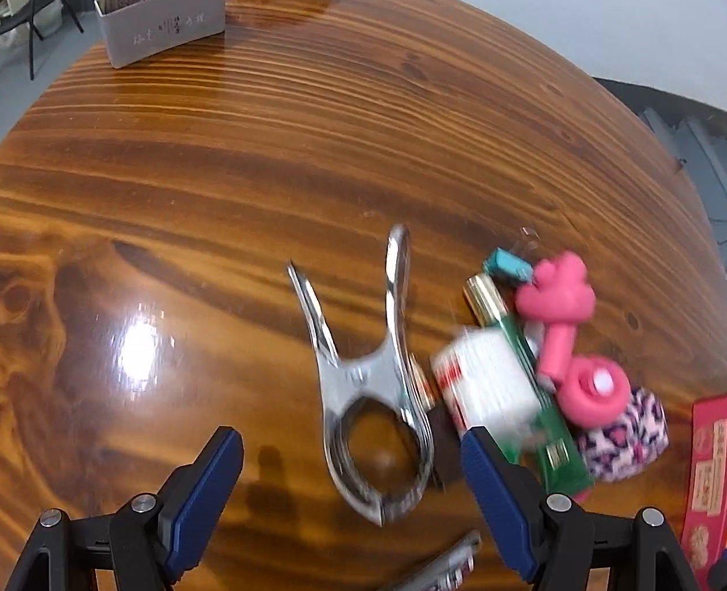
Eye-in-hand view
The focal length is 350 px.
Let me check the distance from the point at 542,506 to the tabletop at 174,192. In millimeters, please. Leave out the unit. -> 209
Distance from camera: which is greater, the metal clamp at 375,393 or the tabletop at 174,192? -> tabletop
How far does the camera sit from the point at 385,250? In millimeters, please. Leave out the unit. -> 185
quick check: the point at 113,498 or the point at 542,506 closer to cam? -> point at 542,506
depth of the point at 266,473
In millimeters, please. Leave out the unit. -> 131
the point at 386,374 or the point at 501,224 nearer to camera -> point at 386,374
